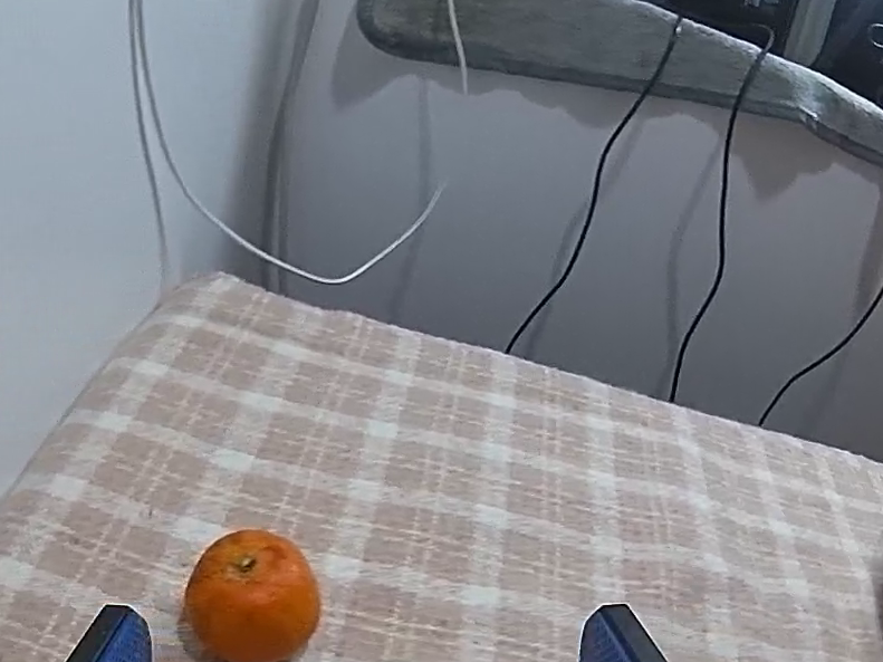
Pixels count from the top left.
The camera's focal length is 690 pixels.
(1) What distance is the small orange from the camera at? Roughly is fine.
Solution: 18 cm
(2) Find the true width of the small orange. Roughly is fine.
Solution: 4 cm
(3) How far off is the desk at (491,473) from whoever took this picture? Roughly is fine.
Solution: 27 cm
